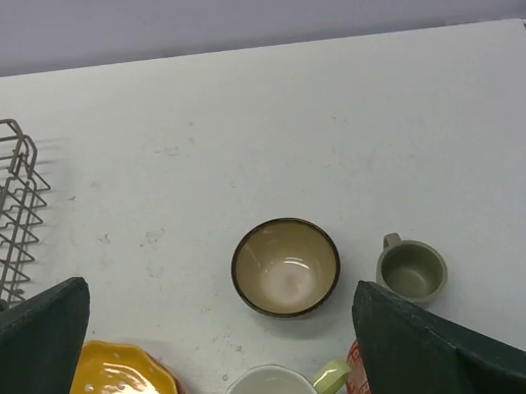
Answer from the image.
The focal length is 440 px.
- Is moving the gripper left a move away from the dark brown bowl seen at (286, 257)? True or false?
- True
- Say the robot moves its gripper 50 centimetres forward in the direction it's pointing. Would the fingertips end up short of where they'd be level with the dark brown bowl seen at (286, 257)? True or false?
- False
